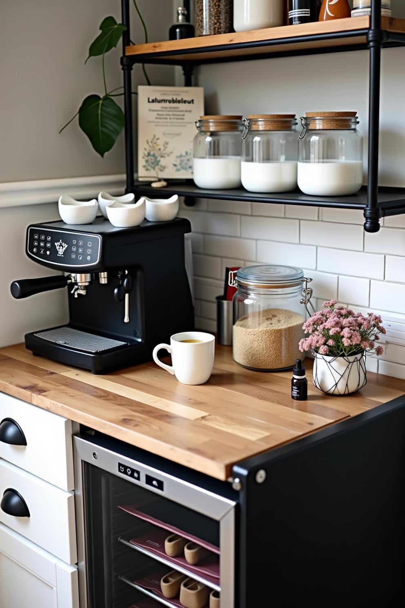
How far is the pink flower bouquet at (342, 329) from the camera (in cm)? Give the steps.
Endpoints: (302, 329), (385, 330)
Real size ≈ 19.5 cm
Size in the image = √((385 - 302)² + (330 - 329)²) = 83 px
Focal length ≈ 700 px
Depth = focal length × real size / size in the image = 700 × 19.5 / 83 = 164.5 cm
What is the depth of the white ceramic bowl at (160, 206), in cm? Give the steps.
Endpoints: (145, 208), (179, 208)
Real size ≈ 9.4 cm
Size in the image = 179 - 145 = 34 px
Depth = focal length × real size / size in the image = 700 × 9.4 / 34 = 193.5 cm
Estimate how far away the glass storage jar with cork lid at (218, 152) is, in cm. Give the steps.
Endpoints: (219, 115), (216, 189)
Real size ≈ 20.6 cm
Size in the image = √((219 - 216)² + (189 - 115)²) = 74 px
Depth = focal length × real size / size in the image = 700 × 20.6 / 74 = 194.9 cm
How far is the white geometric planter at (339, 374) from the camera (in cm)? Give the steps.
Endpoints: (312, 374), (366, 375)
Real size ≈ 12.8 cm
Size in the image = √((366 - 312)² + (375 - 374)²) = 54 px
Depth = focal length × real size / size in the image = 700 × 12.8 / 54 = 165.9 cm
